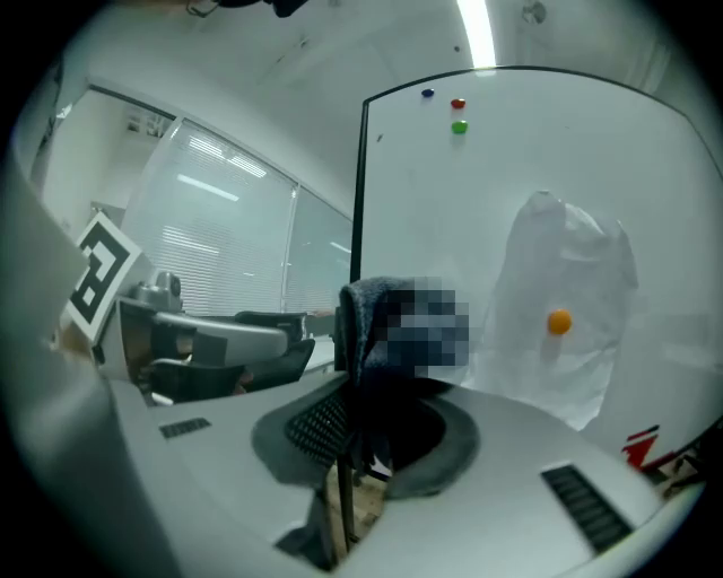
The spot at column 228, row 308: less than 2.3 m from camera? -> yes
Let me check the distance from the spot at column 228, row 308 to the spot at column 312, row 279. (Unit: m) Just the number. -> 0.90
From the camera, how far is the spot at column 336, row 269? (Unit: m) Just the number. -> 2.15
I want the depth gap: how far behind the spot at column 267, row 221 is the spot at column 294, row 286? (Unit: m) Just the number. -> 0.28
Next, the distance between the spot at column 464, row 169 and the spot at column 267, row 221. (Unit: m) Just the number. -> 1.57
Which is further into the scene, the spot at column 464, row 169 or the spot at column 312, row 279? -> spot at column 312, row 279
